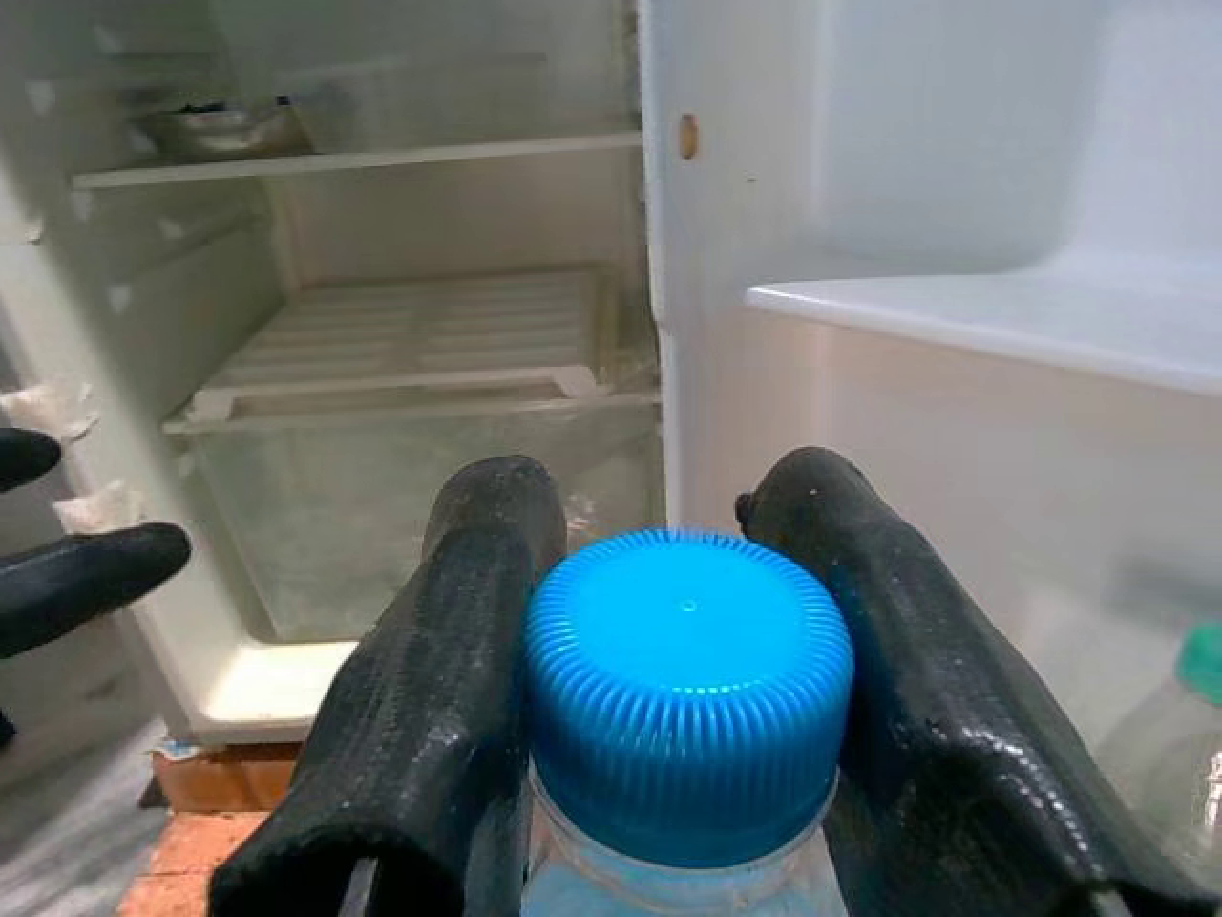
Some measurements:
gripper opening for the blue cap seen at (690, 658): 1.0 in
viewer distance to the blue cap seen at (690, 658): 2.5 in
